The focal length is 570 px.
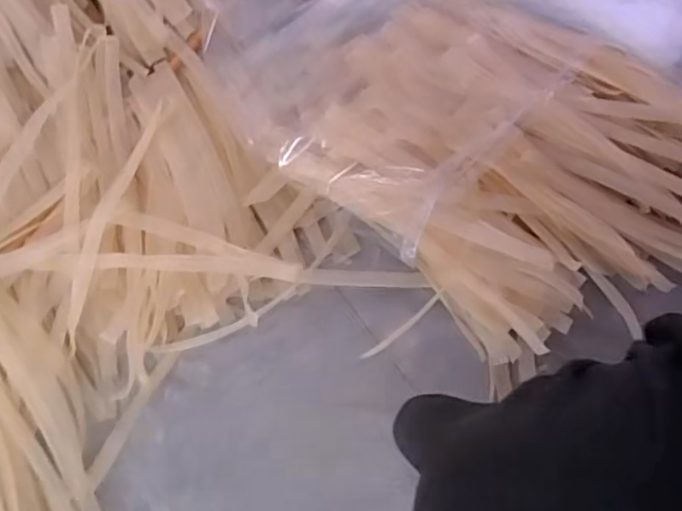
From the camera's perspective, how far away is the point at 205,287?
2.062 ft

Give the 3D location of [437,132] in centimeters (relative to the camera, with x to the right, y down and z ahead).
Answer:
(10.6, -13.6, 61.5)

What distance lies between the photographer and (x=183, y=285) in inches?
24.74

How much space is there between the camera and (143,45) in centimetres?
67.1

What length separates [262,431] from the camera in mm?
647

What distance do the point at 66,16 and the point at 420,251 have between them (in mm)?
486

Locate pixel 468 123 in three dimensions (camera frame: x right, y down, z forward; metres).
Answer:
(0.143, -0.148, 0.622)

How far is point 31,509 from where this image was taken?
2.064 feet

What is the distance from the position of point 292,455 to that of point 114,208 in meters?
0.324

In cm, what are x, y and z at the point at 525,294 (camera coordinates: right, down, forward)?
(19.5, 4.0, 60.5)

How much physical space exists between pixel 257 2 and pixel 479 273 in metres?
0.407

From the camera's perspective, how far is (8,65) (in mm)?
657

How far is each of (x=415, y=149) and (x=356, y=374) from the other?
0.253m

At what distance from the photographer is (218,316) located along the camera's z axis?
63.3 cm

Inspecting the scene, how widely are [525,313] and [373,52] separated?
0.341 meters

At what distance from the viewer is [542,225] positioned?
0.618m

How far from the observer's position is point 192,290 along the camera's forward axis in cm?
63.0

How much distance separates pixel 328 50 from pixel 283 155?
0.593 feet
